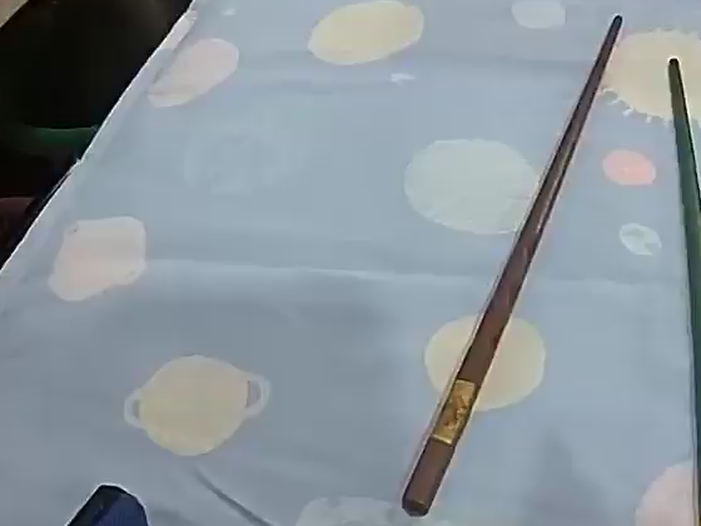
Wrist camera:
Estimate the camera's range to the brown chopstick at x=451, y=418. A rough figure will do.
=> 210 mm
